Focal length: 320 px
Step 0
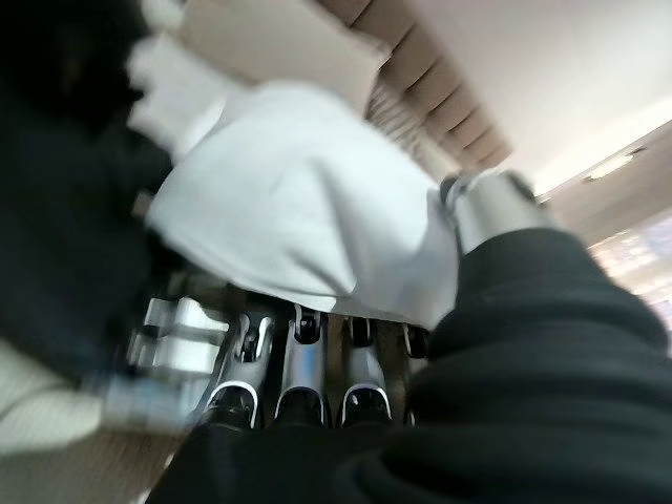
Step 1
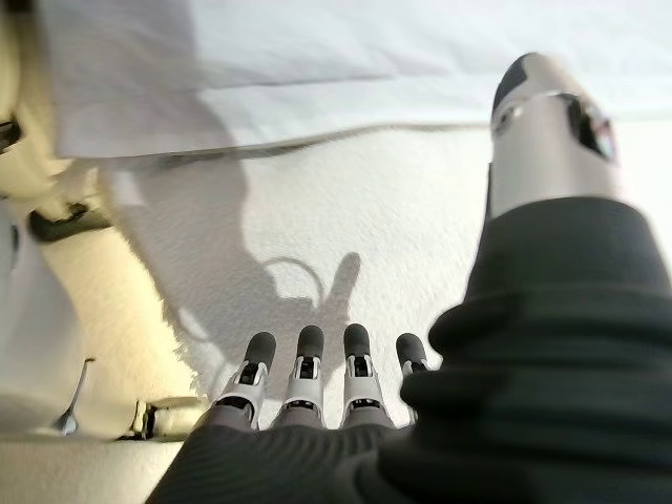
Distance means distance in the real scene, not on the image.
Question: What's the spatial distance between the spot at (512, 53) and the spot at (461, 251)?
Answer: 21.2 centimetres

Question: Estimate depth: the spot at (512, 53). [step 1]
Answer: 31.2 centimetres

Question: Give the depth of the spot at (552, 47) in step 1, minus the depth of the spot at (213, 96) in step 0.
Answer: -36.6 centimetres

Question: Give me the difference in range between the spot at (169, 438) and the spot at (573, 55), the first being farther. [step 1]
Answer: 20.9 centimetres

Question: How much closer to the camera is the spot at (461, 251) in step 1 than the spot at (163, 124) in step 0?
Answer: 31.4 centimetres

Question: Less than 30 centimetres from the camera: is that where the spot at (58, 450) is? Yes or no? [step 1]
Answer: no

